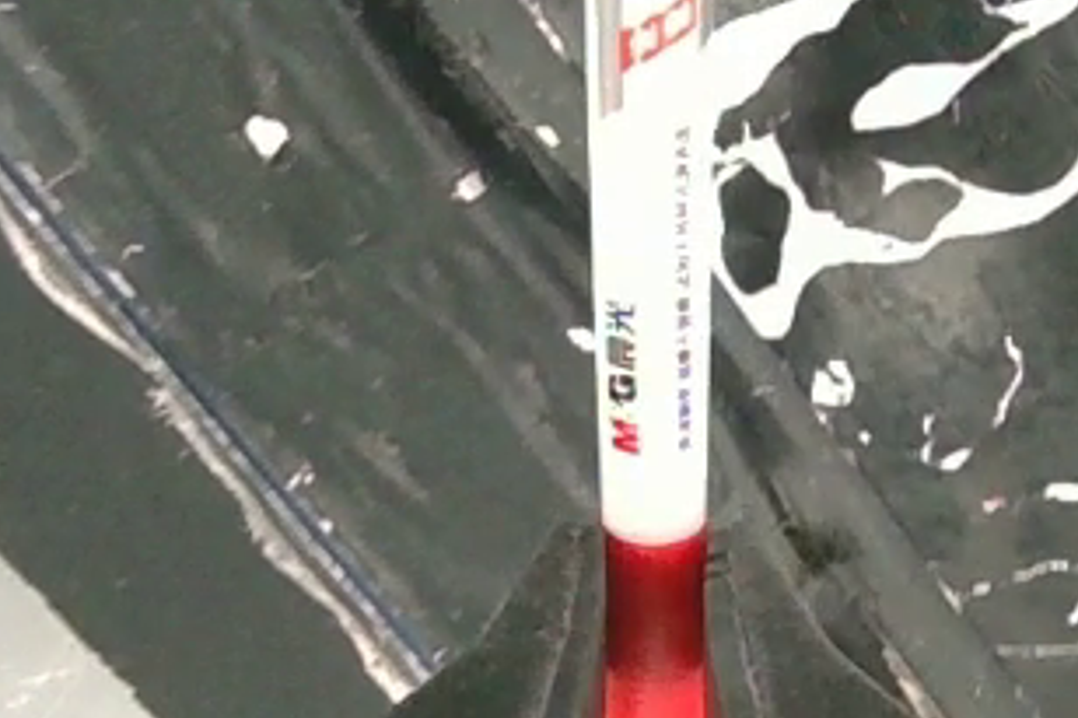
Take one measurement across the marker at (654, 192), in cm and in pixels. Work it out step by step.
Actual size ≈ 1.0 cm
Opposite edges: (589, 192), (712, 192)
Size in the image = 712 - 589 = 123 px
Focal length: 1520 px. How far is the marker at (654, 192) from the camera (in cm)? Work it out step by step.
Depth = focal length × actual size / size in the image = 1520 × 1.0 / 123 = 12.4 cm
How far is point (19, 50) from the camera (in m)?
0.213
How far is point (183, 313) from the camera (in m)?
0.229
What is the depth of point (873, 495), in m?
0.216
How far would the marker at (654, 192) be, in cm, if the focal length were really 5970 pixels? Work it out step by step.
Depth = focal length × actual size / size in the image = 5970 × 1.0 / 123 = 48.5 cm
